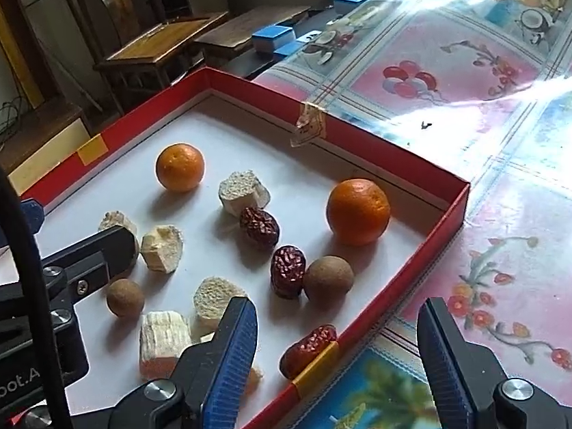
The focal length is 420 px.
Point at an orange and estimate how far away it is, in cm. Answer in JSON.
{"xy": [359, 209], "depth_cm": 21.3}
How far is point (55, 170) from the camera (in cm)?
28.6
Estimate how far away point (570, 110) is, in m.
0.296
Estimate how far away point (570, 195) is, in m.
0.236
